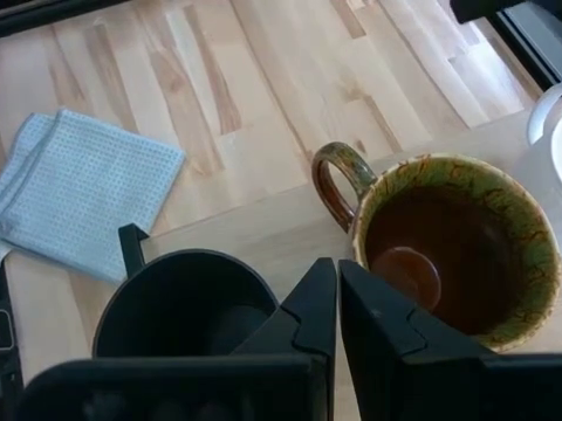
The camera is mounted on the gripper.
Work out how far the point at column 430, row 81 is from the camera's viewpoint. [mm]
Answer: around 523 mm
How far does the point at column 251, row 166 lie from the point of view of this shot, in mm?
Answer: around 490 mm
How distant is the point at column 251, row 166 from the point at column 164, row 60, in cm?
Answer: around 21.3 cm
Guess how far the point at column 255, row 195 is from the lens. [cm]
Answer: around 47.7 cm
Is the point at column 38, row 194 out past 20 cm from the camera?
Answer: yep
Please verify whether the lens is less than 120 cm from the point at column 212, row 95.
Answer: yep
